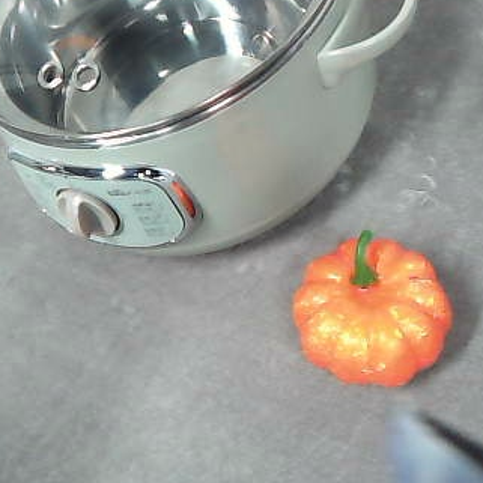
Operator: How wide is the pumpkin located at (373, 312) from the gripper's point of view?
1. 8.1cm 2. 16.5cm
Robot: 1
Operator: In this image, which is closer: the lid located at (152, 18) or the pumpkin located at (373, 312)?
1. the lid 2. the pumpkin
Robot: 2
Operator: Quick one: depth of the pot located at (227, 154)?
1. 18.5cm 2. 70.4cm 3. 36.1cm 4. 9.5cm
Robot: 3
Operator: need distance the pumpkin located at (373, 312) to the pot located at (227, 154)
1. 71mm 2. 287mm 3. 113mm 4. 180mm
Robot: 3
